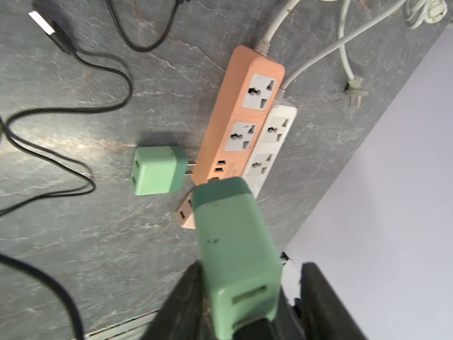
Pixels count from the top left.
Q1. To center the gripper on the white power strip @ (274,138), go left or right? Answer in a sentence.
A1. With respect to the fingers, the white power strip @ (274,138) is located on the right.

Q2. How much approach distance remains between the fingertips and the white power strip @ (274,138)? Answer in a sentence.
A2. The approach depth from the fingertips to the white power strip @ (274,138) is about 20.6 centimeters.

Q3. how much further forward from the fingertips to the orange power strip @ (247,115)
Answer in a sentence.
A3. In the gripper's forward direction, the gap from the tips to the orange power strip @ (247,115) measures 17.1 centimeters.

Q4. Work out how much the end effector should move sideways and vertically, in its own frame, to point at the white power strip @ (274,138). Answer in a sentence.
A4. To center the white power strip @ (274,138) on the tool axis, the gripper moves 3.4 centimeters to the right and 4.4 centimeters down.

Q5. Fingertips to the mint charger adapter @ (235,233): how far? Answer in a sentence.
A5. The Euclidean distance from the gripper fingertips to the mint charger adapter @ (235,233) is 2.7 centimeters.

